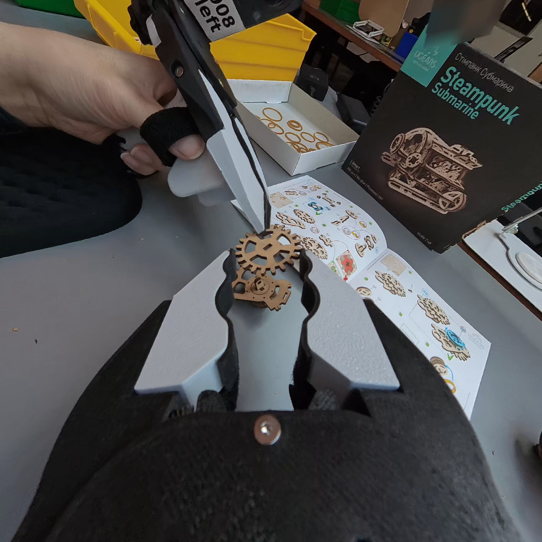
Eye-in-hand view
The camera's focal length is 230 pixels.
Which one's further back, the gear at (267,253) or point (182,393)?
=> The gear at (267,253)
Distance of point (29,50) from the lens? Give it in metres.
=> About 0.134 m
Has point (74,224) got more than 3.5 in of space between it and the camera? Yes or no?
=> Yes
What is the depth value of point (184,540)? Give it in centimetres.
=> About 3.7 cm
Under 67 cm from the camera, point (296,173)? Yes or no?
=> Yes
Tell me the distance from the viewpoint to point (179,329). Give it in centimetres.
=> About 8.0 cm
